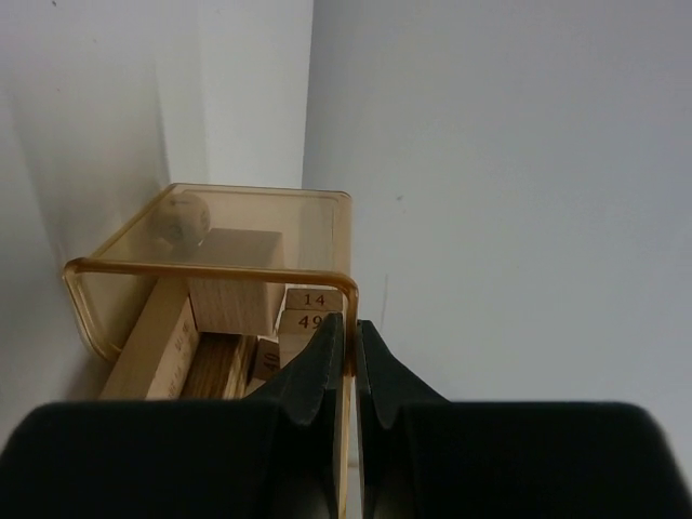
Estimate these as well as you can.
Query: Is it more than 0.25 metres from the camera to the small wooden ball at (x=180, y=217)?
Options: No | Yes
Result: No
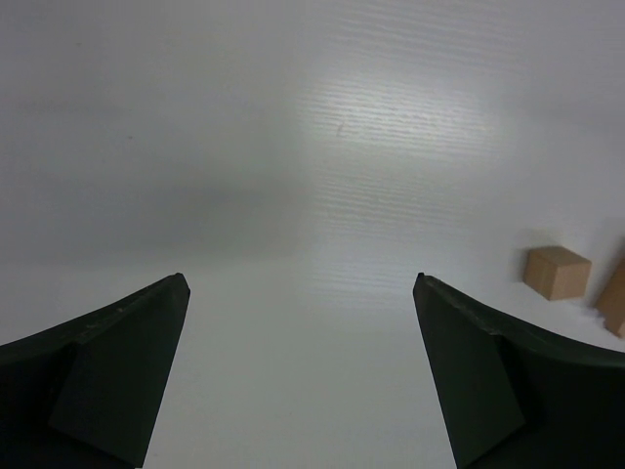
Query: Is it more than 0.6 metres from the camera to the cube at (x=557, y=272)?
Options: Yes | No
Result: No
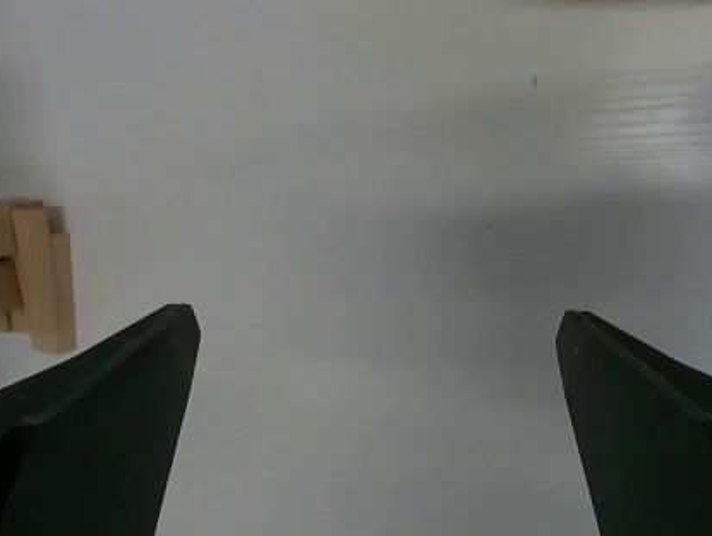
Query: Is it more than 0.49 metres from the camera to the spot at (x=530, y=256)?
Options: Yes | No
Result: No
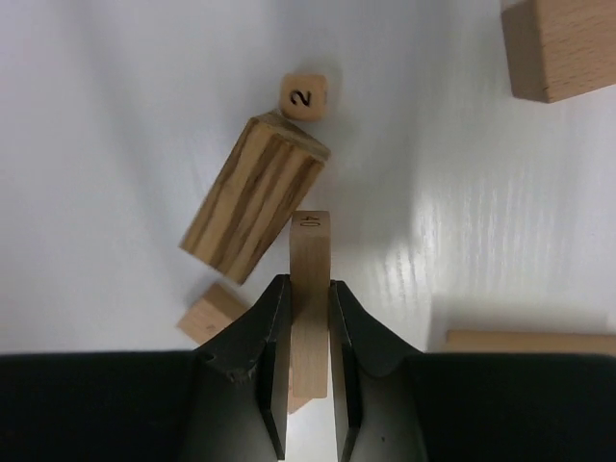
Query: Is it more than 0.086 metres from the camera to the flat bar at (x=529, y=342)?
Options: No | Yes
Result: Yes
